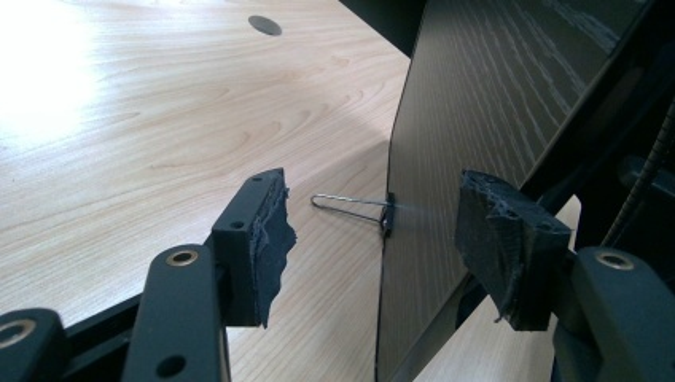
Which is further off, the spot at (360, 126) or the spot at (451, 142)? The spot at (360, 126) lies farther out.
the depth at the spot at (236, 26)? Estimated at 45.4 centimetres.
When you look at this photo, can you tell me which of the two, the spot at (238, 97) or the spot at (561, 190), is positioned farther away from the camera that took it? The spot at (238, 97) is the more distant one.
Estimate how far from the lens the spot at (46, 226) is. The camera is 21.2 centimetres from the spot at (46, 226).
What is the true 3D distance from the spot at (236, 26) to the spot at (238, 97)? That's roughly 15.2 centimetres.
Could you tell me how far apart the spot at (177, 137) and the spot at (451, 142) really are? Around 23.0 centimetres.
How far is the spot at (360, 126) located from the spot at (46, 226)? Estimated: 31.6 centimetres.
